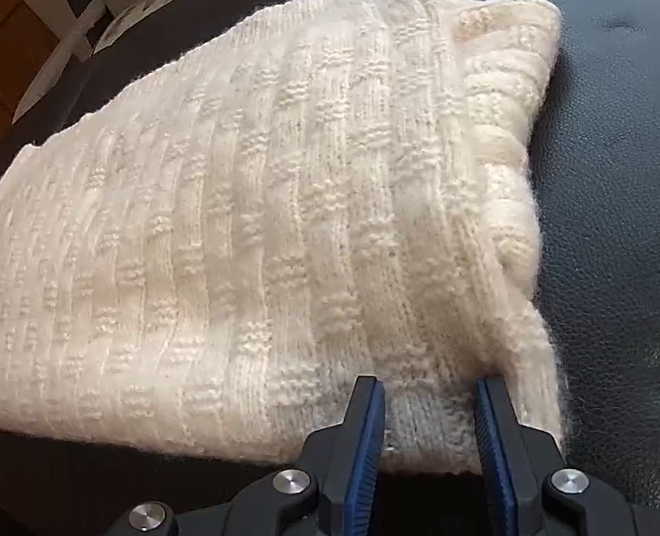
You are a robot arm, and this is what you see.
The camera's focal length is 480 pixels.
Question: How long would a straight line from pixel <283, 395> to pixel <300, 219> be? Use cm. A rough figure will do. Digits only.
Answer: 6

Question: How long would a straight line from pixel <138, 472> to pixel <286, 484> be? Use cm. A rough figure will do. Digits only.
Answer: 16

Question: How long would a straight line from pixel <276, 37> to pixel <637, 280> be? Use cm. A rough figure will do. Digits only.
Answer: 21

Question: Please tell me whether pixel <276, 37> or pixel <138, 472> is farther from the camera.
Answer: pixel <276, 37>

Question: whats closer to the camera pixel <519, 331> or pixel <637, 280>
Answer: pixel <519, 331>

Question: pixel <283, 395> vs pixel <286, 484>, which is further away
Answer: pixel <283, 395>

Question: Let me know the depth of pixel <300, 219>. Use cm. A rough figure will do. Digits only.
Answer: 15

